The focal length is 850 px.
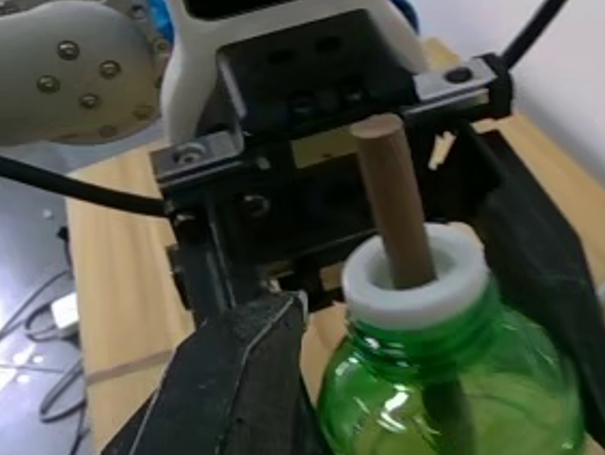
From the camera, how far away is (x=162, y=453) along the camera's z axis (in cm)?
7.0

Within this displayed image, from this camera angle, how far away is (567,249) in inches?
6.19

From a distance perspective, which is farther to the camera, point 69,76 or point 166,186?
point 69,76

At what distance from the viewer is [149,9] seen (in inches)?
9.23

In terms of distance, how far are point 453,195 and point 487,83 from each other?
0.029m

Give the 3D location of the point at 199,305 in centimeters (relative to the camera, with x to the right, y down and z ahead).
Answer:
(-2.0, 1.5, 17.0)

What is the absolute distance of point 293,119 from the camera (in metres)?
0.171

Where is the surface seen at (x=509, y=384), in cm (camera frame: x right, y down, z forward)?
(3.1, 2.3, 12.2)

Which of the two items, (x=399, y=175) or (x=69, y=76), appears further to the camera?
(x=69, y=76)

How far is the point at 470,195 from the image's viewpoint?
0.184 metres

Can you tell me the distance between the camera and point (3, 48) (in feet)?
0.765

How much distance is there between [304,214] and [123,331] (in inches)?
12.63

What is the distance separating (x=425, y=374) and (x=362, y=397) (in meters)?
0.012

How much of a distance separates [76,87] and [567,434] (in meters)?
0.170

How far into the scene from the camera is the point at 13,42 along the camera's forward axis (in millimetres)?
232

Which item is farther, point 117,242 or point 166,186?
point 117,242

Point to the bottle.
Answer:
(455, 453)

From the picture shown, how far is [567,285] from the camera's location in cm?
15.0
